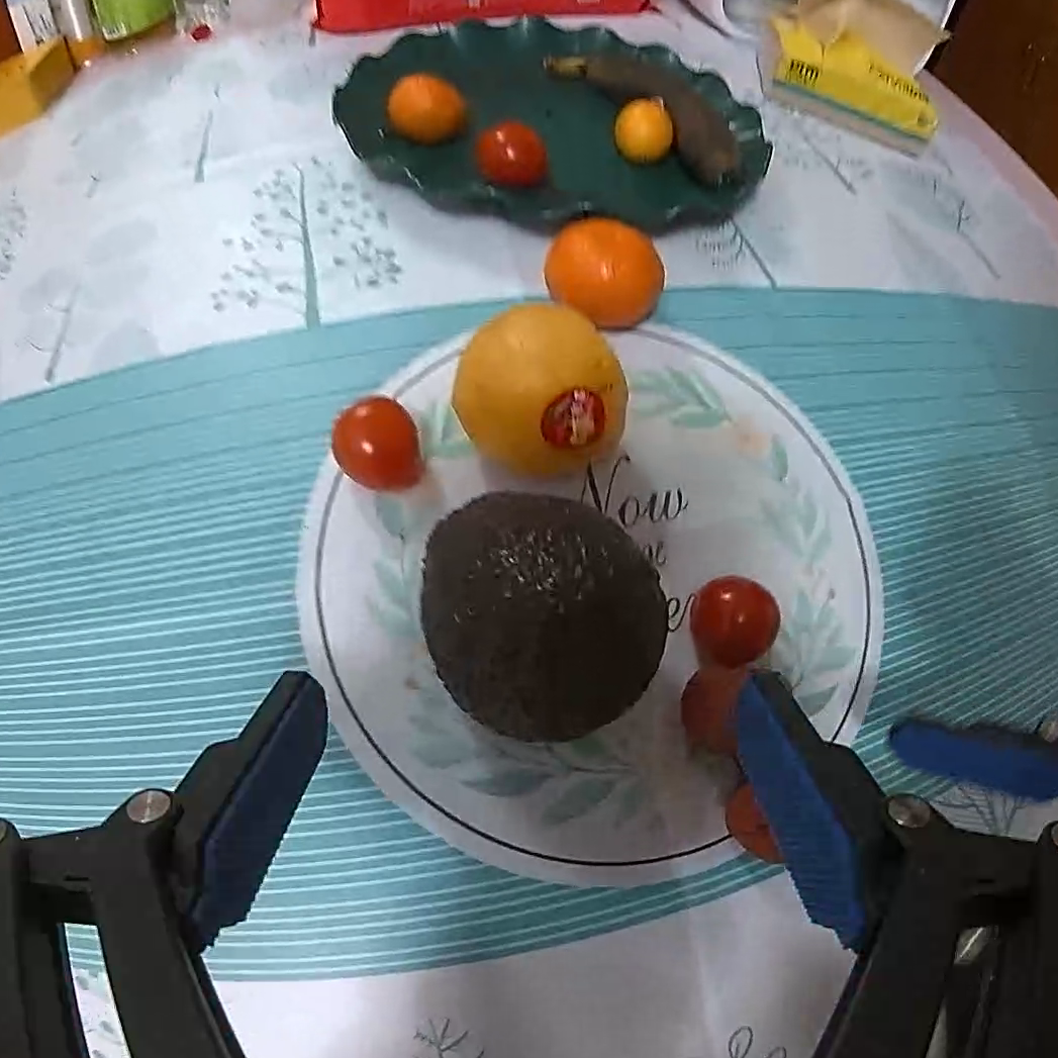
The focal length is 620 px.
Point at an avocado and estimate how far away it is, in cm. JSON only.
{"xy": [539, 602], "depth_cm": 13.5}
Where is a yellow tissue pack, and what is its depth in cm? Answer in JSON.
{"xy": [842, 78], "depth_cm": 32.1}
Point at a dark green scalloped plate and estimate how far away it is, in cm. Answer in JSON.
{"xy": [494, 64], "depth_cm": 32.5}
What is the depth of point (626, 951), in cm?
14.9
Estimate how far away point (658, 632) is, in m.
0.15
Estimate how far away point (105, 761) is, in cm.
15.6
